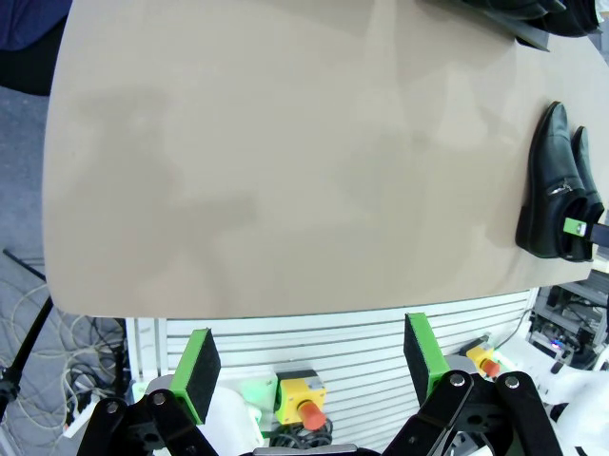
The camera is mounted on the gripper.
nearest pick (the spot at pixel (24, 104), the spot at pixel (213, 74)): the spot at pixel (213, 74)
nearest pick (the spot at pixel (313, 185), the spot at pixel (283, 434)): the spot at pixel (313, 185)
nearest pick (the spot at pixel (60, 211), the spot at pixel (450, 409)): the spot at pixel (450, 409)
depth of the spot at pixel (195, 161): 287 millimetres
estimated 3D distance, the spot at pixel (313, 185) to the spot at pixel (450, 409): 276 millimetres
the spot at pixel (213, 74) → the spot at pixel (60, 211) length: 182 millimetres
